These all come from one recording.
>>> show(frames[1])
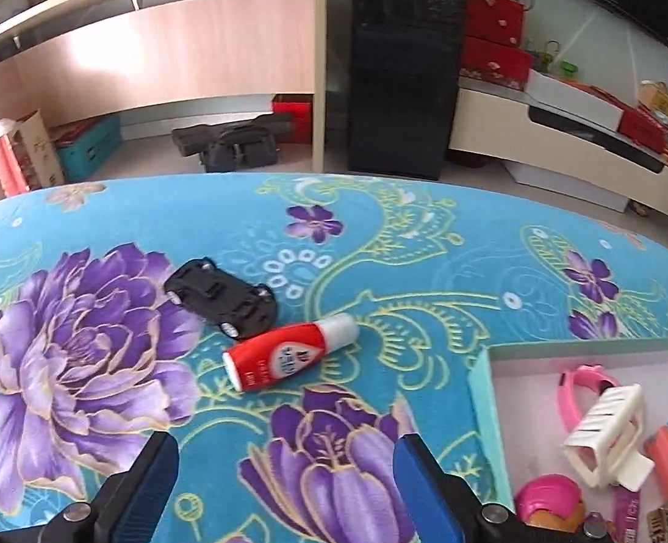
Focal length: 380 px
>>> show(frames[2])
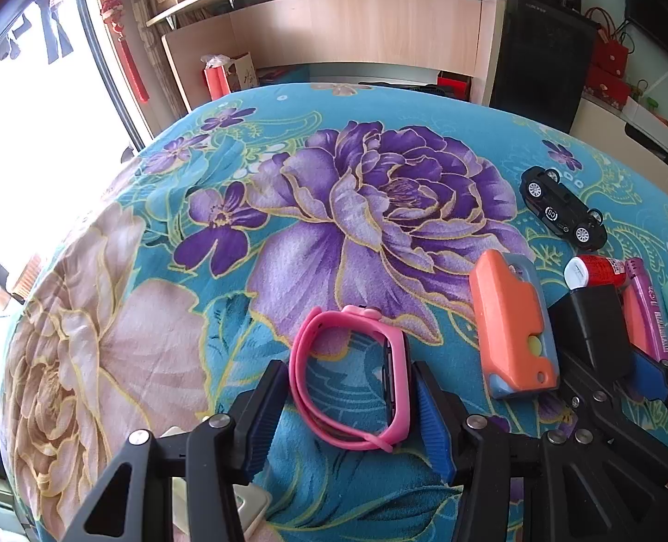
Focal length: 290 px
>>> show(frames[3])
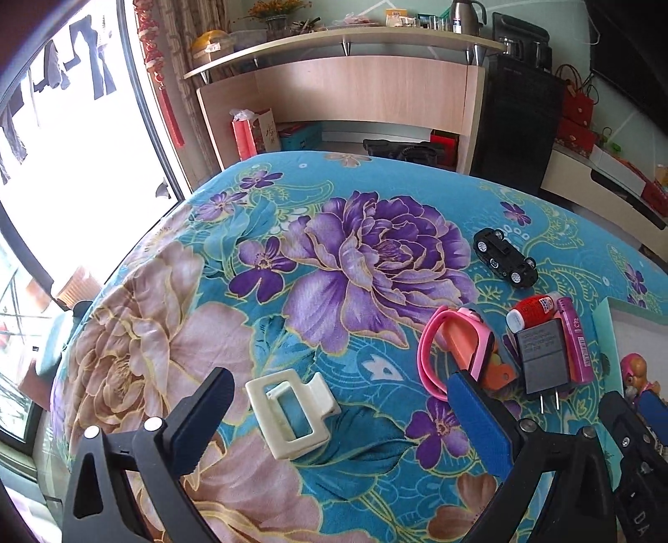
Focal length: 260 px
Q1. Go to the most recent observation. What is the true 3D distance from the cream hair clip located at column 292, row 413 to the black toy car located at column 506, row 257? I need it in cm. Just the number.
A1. 22.4

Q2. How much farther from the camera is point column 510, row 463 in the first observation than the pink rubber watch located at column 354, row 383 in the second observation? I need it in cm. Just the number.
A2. 5.1

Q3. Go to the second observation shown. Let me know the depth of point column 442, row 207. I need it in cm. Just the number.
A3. 17.1

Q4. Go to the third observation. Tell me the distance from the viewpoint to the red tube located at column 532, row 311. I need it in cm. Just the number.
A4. 16.9

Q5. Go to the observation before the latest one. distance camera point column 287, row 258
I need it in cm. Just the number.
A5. 15.7

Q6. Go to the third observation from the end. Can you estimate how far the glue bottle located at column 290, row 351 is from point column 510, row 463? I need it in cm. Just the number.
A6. 13.5

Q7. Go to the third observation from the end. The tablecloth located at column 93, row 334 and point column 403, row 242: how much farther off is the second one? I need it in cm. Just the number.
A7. 7.4

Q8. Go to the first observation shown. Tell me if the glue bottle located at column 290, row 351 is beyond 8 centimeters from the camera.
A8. Yes.

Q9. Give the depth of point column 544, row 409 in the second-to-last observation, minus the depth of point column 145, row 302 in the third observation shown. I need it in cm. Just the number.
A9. -12.2

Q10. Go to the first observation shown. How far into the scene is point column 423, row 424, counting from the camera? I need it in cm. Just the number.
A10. 18.4

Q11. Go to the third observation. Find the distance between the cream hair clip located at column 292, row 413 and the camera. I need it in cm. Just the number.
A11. 15.7

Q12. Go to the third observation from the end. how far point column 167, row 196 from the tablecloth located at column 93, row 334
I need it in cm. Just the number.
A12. 15.9

